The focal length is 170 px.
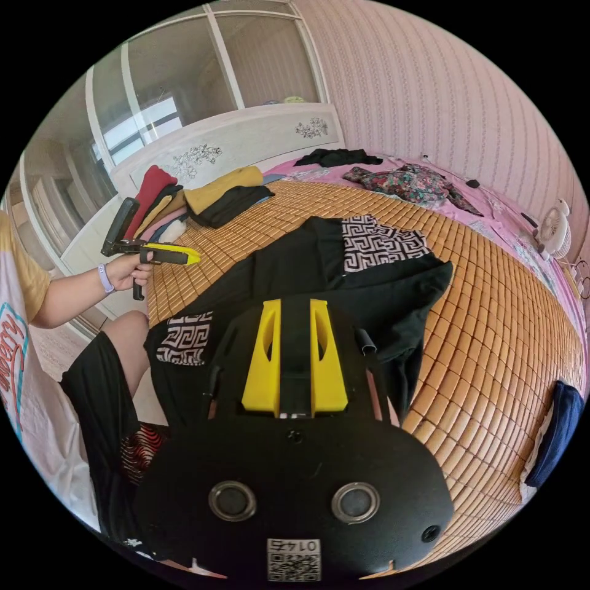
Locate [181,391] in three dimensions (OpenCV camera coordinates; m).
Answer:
(-0.189, 0.149, 0.223)

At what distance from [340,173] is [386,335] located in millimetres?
894

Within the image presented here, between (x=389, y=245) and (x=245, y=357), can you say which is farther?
(x=389, y=245)

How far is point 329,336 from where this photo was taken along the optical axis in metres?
0.086

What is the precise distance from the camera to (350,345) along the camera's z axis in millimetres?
81

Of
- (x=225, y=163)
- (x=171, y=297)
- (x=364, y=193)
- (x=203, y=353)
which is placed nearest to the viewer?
(x=203, y=353)

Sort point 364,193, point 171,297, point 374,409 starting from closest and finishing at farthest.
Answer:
point 374,409 < point 171,297 < point 364,193

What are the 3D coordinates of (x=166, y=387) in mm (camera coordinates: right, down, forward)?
(-230, 152, 230)

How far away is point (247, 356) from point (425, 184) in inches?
29.65

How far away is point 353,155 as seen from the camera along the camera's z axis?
3.015 feet

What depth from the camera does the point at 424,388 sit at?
0.559 ft

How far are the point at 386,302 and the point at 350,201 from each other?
42.6cm

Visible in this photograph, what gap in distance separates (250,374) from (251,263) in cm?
33.4

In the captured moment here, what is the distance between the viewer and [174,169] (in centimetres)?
65.5

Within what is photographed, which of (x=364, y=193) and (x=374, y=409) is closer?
(x=374, y=409)

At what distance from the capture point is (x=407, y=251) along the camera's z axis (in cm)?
30.9

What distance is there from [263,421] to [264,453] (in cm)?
1.1

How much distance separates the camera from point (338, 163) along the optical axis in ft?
2.959

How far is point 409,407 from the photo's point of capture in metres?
0.160

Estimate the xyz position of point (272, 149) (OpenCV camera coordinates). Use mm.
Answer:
(-171, -1074, 940)

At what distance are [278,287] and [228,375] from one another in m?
0.252

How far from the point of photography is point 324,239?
375 mm

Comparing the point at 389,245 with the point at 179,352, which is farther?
the point at 389,245
